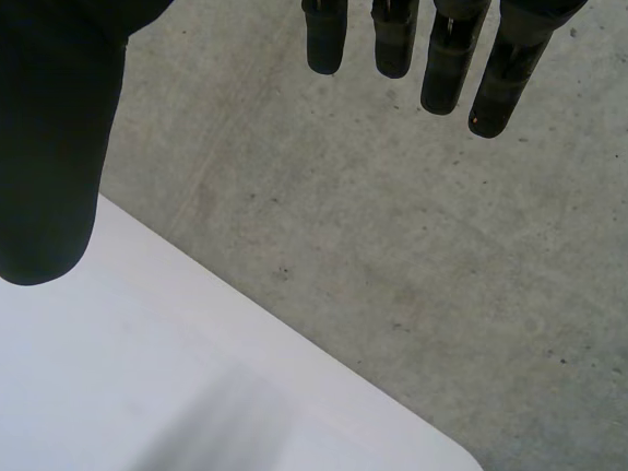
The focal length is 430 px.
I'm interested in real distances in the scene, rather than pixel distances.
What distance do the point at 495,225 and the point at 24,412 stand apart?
2.007 feet

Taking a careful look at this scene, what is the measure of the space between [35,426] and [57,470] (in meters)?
0.04

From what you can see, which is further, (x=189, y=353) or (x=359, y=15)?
(x=359, y=15)

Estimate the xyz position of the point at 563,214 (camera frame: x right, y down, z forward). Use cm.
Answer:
(36.2, -3.0, 62.7)

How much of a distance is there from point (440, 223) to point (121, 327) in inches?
18.37

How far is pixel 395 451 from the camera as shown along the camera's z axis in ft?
1.91

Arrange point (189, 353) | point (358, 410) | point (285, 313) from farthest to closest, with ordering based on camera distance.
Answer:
point (285, 313)
point (358, 410)
point (189, 353)

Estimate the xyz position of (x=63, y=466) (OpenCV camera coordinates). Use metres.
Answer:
(-0.190, 0.175, 0.321)

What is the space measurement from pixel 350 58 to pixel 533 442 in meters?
0.67

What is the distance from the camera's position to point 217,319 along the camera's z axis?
2.032 feet

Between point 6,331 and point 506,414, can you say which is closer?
point 6,331

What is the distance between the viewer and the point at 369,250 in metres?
0.69

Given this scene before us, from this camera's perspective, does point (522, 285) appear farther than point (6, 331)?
Yes

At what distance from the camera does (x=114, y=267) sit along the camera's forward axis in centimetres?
58.7

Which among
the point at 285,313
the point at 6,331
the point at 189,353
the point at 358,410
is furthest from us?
the point at 285,313

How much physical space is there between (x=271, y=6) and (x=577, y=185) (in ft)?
1.73

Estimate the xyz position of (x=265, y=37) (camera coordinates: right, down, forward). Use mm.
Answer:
(-76, -311, 670)

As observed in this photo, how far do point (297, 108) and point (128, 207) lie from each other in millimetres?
352

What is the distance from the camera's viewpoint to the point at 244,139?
2.308 feet

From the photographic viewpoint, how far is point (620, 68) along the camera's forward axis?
22.96 inches

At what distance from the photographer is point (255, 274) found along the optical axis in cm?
73.7

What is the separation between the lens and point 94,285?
1.724 feet

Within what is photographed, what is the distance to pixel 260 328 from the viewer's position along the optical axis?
0.67 meters
